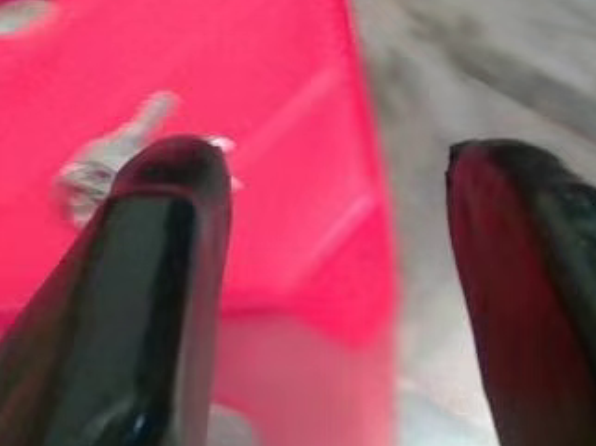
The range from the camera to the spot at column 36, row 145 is 24 centimetres.
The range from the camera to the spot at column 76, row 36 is 26 centimetres.
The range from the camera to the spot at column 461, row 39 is 87 centimetres.
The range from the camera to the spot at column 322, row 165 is 23 centimetres.
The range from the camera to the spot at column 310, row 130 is 24 centimetres.
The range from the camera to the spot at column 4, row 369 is 6 centimetres.
